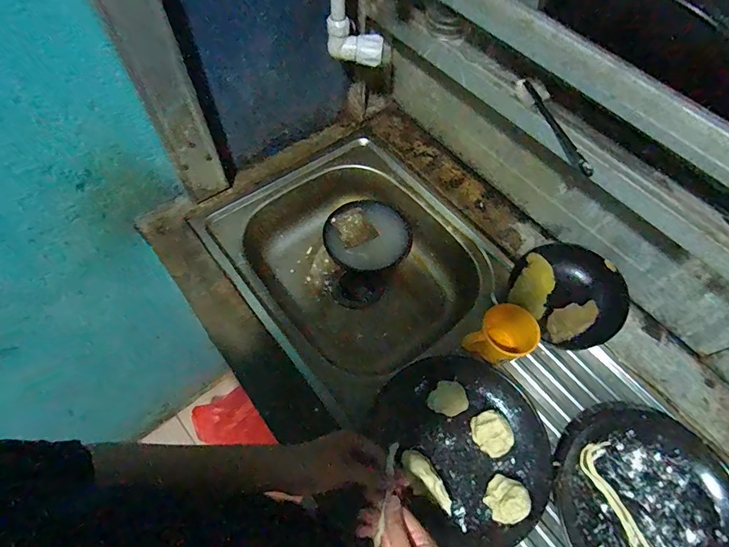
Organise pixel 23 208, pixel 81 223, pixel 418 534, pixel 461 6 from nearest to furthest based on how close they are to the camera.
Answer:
pixel 418 534 → pixel 461 6 → pixel 23 208 → pixel 81 223

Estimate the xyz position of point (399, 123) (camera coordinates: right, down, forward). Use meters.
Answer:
(0.077, -0.325, 0.893)

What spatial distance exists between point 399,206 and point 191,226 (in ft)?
1.356

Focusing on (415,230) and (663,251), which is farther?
(415,230)

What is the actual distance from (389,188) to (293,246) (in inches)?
9.36

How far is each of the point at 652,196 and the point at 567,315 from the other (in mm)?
231

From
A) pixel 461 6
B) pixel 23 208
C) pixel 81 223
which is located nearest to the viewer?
pixel 461 6

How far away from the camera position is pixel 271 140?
0.828 meters

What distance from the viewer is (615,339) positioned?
0.687 metres

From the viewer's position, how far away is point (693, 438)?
2.007ft

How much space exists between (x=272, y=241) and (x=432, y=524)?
57.3 centimetres

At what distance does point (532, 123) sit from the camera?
1.896ft

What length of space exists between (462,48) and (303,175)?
15.08 inches

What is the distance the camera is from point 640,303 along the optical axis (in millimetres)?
683

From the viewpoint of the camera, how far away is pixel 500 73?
1.950 feet

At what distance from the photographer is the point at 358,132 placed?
90.6 centimetres

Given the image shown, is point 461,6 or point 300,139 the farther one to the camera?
point 300,139

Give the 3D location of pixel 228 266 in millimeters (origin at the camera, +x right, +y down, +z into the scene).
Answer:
(-235, -13, 710)

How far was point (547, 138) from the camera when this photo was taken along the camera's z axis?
0.576 metres

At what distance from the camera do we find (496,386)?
0.613 metres

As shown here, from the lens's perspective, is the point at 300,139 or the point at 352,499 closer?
the point at 352,499

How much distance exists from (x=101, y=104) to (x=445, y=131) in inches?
23.18

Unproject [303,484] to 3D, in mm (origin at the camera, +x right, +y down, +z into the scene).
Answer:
(-66, 227, 445)
